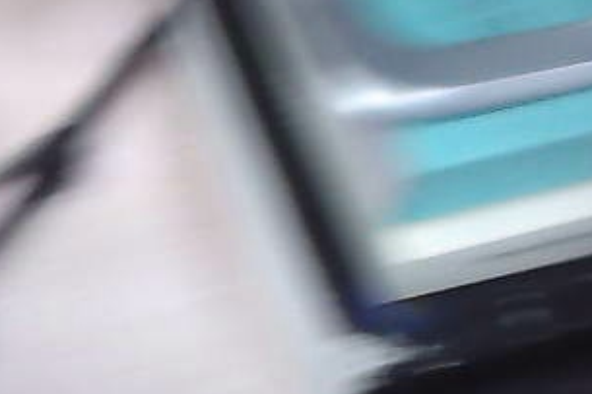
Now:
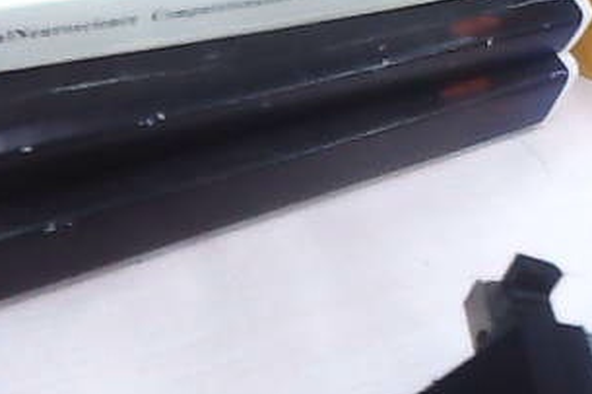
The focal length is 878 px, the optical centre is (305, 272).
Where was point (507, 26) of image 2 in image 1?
out of view
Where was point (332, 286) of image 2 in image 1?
out of view
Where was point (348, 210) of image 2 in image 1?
out of view
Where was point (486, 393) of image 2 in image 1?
out of view
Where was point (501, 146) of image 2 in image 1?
out of view
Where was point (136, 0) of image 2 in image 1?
out of view
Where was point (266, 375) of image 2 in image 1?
out of view
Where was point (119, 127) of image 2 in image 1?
out of view
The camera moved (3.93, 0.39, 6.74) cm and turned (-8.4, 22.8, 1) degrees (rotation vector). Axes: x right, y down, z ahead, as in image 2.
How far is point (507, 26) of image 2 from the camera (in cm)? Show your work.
Same point in image 1: out of view, so can't triangulate
Depth ≈ 29.6 cm
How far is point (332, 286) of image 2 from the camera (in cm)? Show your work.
Same point in image 1: out of view, so can't triangulate
Depth ≈ 27.8 cm
